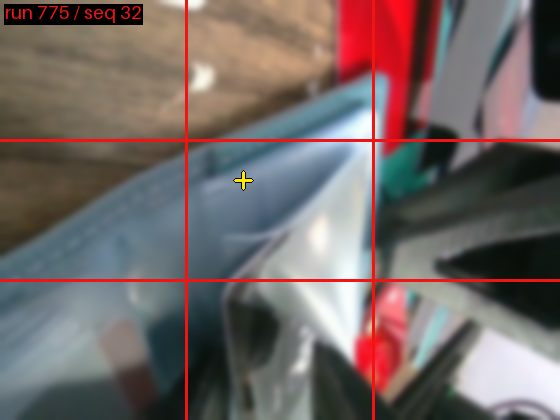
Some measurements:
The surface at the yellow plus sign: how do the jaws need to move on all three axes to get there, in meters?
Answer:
The move is 0.005 m left, 0.046 m up and 0.002 m forward.
